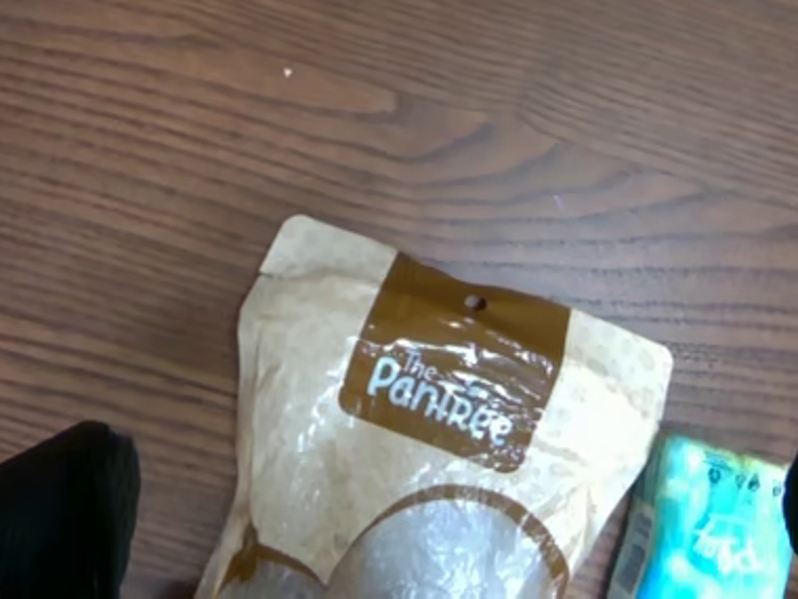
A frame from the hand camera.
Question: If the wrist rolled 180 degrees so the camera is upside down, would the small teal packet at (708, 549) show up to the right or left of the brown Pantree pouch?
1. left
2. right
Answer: 1

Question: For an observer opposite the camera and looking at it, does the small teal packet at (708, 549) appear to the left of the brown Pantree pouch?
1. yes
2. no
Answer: 1

